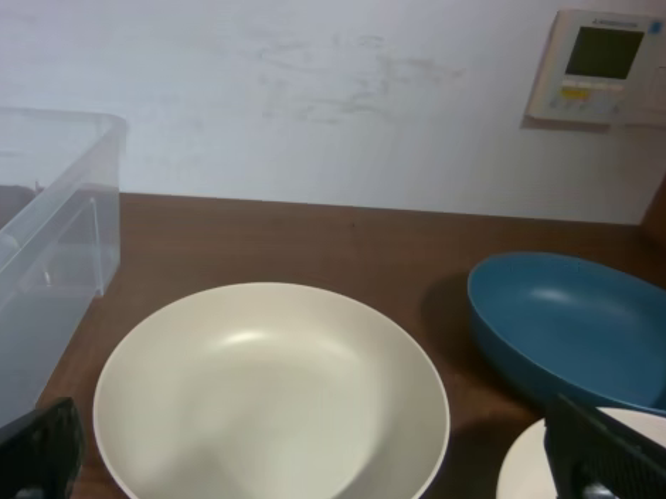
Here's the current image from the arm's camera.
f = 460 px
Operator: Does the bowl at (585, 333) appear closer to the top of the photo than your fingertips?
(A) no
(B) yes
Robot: (B)
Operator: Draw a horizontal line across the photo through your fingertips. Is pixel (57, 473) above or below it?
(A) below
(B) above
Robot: (A)
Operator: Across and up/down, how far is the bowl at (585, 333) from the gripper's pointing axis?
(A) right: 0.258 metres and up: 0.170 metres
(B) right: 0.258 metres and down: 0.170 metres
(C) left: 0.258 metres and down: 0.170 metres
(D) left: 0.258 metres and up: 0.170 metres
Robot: (B)
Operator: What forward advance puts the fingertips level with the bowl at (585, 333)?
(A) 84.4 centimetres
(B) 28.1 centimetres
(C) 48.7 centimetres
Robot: (B)
